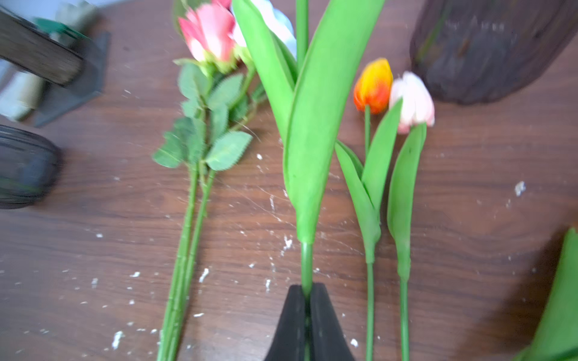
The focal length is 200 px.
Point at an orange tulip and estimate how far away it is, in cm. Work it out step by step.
Position in the image: (372, 91)
Edge pixels: (369, 106), (378, 59)
Apparent size = sqrt((378 - 369)**2 + (106 - 59)**2) = 48 px
True size ~ 4.5 cm
Distance = focal length * true size / apparent size = 200 * 4.5 / 48 = 18.8 cm
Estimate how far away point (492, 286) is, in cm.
14.6
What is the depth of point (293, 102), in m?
0.081
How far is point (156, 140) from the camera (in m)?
0.283
